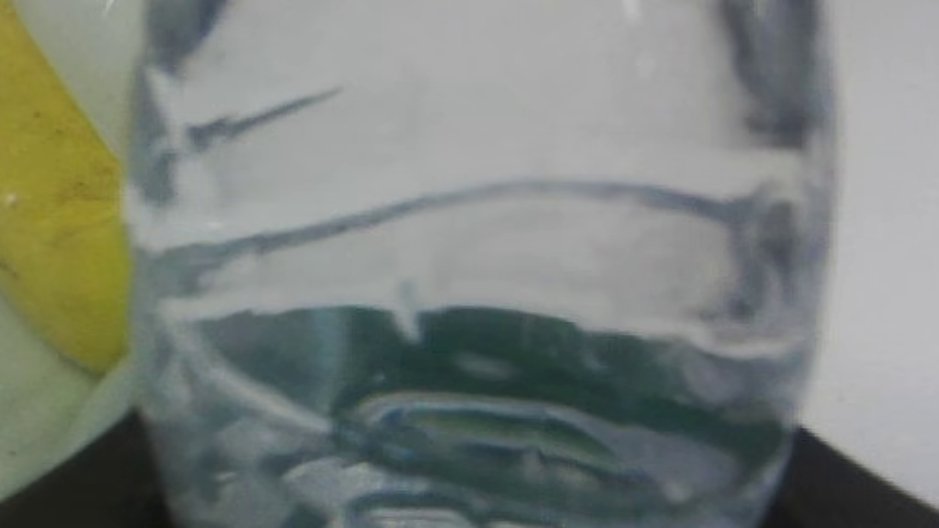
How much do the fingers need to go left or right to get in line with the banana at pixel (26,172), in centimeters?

left by 10.1

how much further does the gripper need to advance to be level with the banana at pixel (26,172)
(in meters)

0.079

